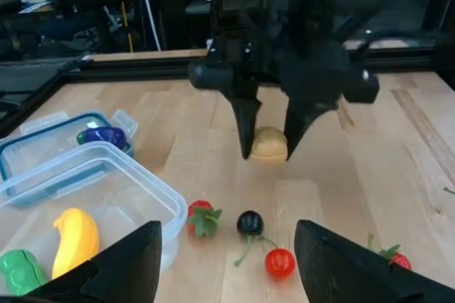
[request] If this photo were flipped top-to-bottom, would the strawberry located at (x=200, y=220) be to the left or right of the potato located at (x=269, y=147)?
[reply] Left
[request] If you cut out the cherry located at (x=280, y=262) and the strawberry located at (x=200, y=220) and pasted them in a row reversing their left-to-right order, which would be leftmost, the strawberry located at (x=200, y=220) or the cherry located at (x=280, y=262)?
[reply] The cherry
